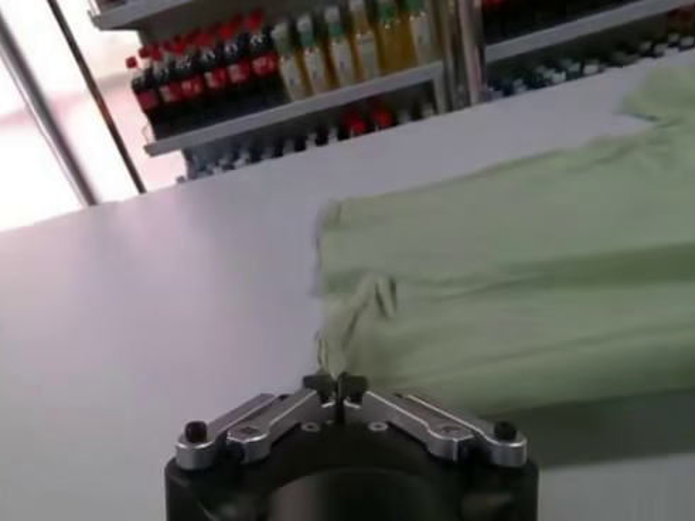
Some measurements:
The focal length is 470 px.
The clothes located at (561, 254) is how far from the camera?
Relative to the camera, the clothes located at (561, 254) sits at a depth of 12.5 inches.
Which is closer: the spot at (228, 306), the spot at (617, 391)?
Out of the spot at (228, 306) and the spot at (617, 391), closest to the camera is the spot at (617, 391).
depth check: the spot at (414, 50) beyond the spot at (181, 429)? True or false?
True
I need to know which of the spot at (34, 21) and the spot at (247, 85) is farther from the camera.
Between the spot at (34, 21) and the spot at (247, 85), the one lying at greater depth is the spot at (34, 21).
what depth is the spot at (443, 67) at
Relative to the camera, the spot at (443, 67) sits at a depth of 50.0 inches.
